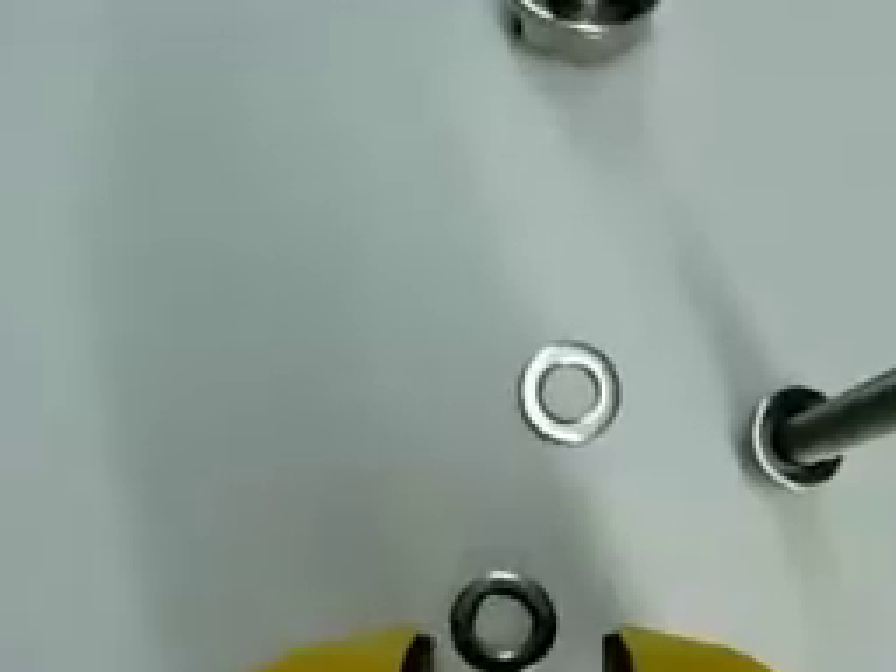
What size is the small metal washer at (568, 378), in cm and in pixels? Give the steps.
Real span: about 1.9 cm
Opposite edges: (568, 344), (568, 442)
Apparent span = 442 - 344 = 98 px
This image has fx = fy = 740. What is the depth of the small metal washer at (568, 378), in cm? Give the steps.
Distance from the camera = focal length * real span / apparent span = 740 * 1.9 / 98 = 14.3 cm
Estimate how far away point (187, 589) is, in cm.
12.6
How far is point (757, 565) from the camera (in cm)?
12.7
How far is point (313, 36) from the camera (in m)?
0.164
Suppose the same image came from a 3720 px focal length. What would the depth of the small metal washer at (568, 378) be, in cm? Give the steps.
Distance from the camera = focal length * real span / apparent span = 3720 * 1.9 / 98 = 72.1 cm
